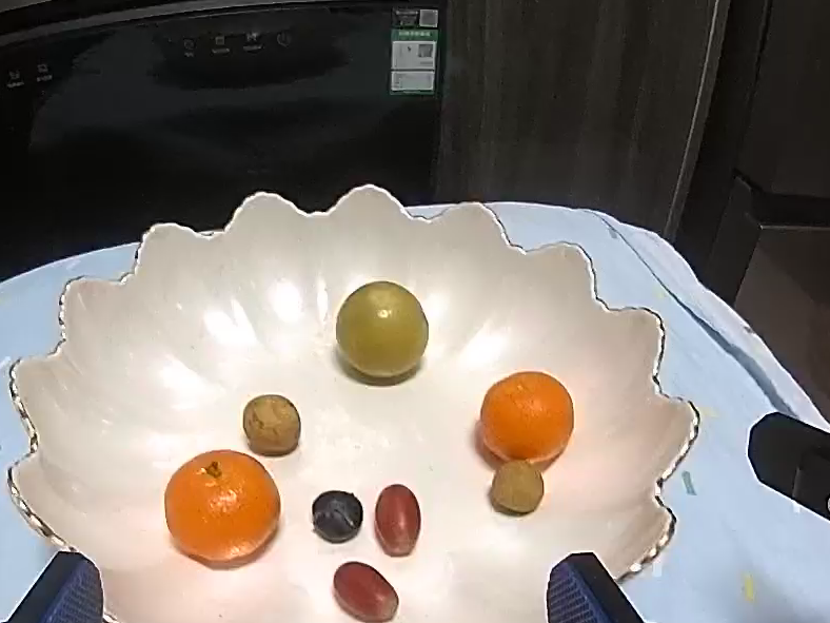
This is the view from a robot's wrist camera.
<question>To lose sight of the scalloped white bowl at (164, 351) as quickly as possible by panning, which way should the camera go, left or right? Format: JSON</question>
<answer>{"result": "right"}</answer>
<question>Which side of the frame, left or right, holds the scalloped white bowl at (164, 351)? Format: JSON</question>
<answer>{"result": "left"}</answer>
